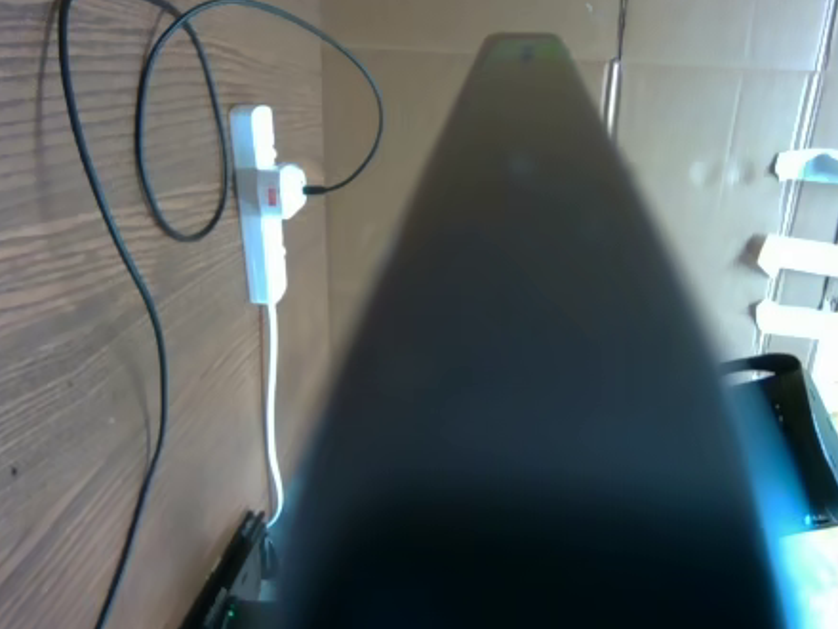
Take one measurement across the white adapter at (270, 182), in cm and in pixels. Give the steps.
True span ≈ 20.5 cm
Endpoints: (261, 105), (283, 292)
Span in pixels = sqrt((283 - 261)^2 + (292 - 105)^2) = 188 px
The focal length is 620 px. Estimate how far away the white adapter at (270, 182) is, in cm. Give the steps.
Depth = focal length * true span / span in pixels = 620 * 20.5 / 188 = 67.6 cm
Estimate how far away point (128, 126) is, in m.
0.428
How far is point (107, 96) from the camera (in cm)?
40.2
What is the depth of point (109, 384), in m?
0.418
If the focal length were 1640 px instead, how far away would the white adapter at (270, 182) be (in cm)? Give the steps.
Depth = focal length * true span / span in pixels = 1640 * 20.5 / 188 = 178.8 cm
